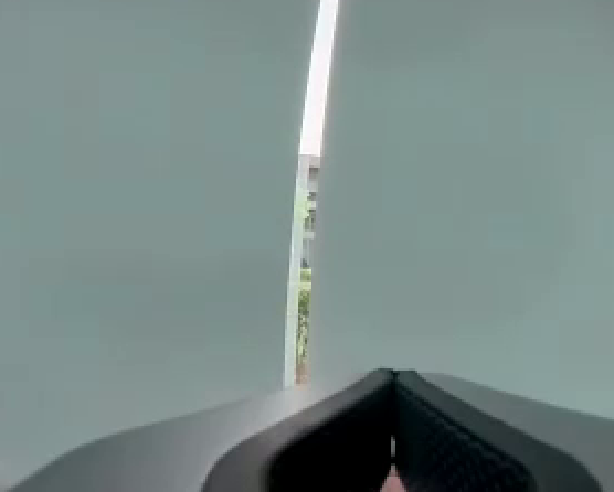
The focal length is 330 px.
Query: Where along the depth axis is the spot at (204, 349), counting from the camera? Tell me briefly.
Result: The estimated depth of the spot at (204, 349) from the camera is 25.8 inches.
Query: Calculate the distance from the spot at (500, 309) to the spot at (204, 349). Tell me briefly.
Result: The Euclidean distance from the spot at (500, 309) to the spot at (204, 349) measures 24.5 inches.
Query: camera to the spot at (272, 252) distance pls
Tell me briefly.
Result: The distance from the camera to the spot at (272, 252) is 26.0 inches.
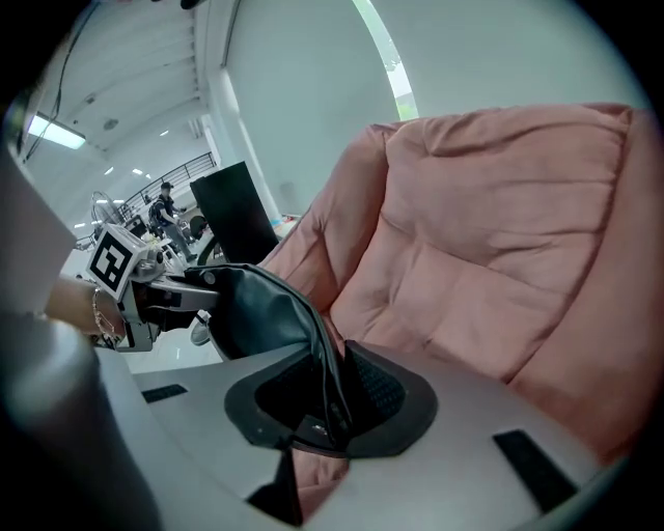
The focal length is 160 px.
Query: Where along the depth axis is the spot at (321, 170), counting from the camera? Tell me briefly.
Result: The estimated depth of the spot at (321, 170) from the camera is 30.8 inches.
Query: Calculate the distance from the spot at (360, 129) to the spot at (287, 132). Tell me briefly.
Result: The Euclidean distance from the spot at (360, 129) to the spot at (287, 132) measures 23.7 inches.
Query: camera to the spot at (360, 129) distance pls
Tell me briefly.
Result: The distance from the camera to the spot at (360, 129) is 18.2 inches.
